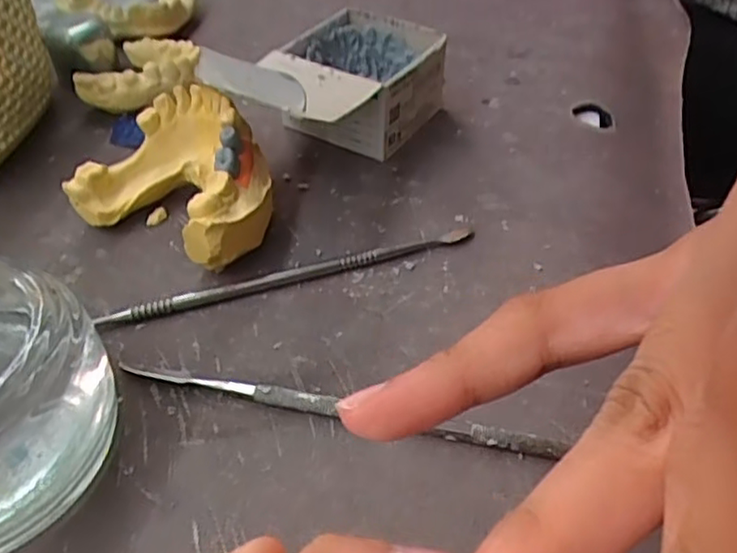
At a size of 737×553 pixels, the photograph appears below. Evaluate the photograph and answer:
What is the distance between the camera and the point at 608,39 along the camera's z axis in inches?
15.01

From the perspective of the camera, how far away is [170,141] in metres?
0.249

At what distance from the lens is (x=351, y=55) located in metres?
0.301

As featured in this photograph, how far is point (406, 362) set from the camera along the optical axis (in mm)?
203

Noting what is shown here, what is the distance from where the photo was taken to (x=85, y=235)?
0.792 ft

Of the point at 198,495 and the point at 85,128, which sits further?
the point at 85,128

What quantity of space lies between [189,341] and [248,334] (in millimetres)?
19

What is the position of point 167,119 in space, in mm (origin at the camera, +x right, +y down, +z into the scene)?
(-76, -59, 245)

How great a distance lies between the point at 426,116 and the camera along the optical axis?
29.7 centimetres

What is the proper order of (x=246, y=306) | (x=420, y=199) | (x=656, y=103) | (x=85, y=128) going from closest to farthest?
(x=246, y=306), (x=420, y=199), (x=85, y=128), (x=656, y=103)

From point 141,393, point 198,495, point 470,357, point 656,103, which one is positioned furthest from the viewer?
point 656,103

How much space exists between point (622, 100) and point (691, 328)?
270 mm

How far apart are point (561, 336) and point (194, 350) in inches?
5.02

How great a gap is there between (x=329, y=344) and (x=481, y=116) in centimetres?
15.1

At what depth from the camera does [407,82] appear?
267 mm

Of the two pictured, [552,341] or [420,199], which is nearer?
[552,341]

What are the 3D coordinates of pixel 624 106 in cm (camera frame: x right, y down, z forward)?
(12.8, -8.5, 32.6)

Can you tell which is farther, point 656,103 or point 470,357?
point 656,103

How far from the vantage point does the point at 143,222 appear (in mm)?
247

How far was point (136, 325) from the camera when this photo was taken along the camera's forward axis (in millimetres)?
211

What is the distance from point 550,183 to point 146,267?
16.1 cm

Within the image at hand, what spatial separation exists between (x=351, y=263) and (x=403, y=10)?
23.3 centimetres

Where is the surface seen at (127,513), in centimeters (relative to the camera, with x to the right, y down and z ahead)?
(-6.2, 6.1, 16.7)
